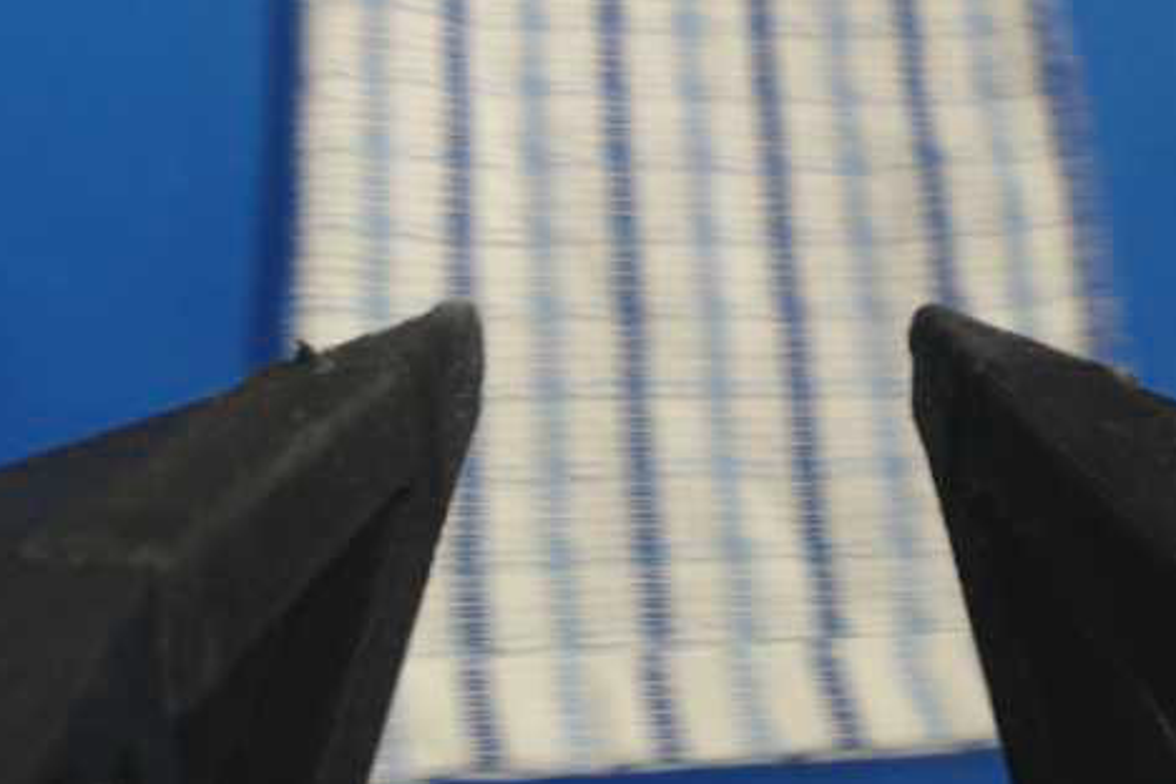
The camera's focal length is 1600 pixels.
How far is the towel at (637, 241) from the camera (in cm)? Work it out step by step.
Real size ≈ 13.7 cm
Edges: (297, 241), (1091, 241)
Apparent size = 1091 - 297 = 794 px
Depth = focal length * real size / apparent size = 1600 * 13.7 / 794 = 27.6 cm
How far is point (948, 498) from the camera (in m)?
0.152
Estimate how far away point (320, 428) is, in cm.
12.0
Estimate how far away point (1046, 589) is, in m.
0.134
